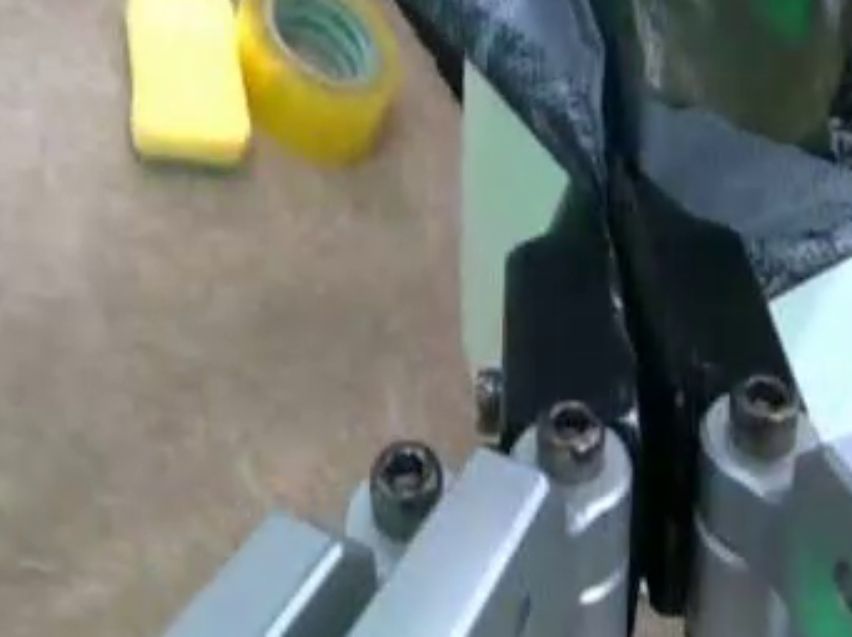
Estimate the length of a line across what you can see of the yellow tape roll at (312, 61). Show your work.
Physical size ≈ 12.1 cm
Edges: (241, 61), (398, 61)
Size in pixels = 398 − 241 = 157 px
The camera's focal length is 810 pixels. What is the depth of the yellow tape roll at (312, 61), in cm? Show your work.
Depth = focal length × physical size ÷ size in pixels = 810 × 12.1 ÷ 157 = 62.4 cm
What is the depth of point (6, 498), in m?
0.364
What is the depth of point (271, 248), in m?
0.519
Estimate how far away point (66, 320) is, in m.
0.422
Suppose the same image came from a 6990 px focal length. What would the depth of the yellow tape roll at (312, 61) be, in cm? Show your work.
Depth = focal length × physical size ÷ size in pixels = 6990 × 12.1 ÷ 157 = 538.7 cm
